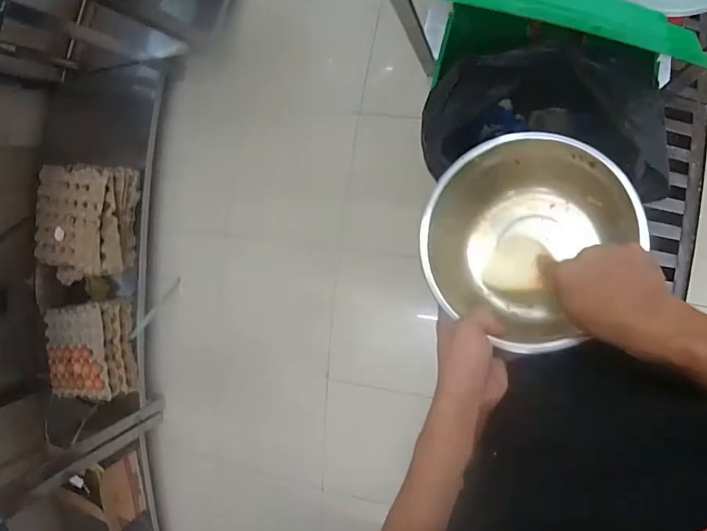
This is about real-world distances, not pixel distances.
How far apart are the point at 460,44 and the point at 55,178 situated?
50.33 inches

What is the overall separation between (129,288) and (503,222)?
4.801 ft

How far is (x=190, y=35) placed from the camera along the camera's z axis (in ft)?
4.684

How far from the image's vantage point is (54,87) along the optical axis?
1.725m

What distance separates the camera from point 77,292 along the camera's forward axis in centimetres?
152.4

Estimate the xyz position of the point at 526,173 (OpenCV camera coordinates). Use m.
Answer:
(0.192, -0.108, 0.517)

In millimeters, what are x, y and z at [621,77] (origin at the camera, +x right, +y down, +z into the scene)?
(435, -340, 692)

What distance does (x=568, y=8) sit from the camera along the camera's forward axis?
1.492 feet

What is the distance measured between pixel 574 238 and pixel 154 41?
1.459 m

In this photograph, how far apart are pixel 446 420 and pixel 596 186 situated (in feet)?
0.988

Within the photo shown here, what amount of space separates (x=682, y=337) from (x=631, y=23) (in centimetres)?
36.2

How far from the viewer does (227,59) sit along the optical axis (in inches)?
57.34

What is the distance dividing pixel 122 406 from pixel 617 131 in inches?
63.77

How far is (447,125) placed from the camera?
2.548ft

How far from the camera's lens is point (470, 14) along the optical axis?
2.441ft

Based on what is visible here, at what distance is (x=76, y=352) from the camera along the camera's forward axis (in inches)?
54.46

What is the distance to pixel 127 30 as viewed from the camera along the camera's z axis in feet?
4.370

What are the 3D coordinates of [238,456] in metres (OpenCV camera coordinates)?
(-0.446, 0.671, 1.634)
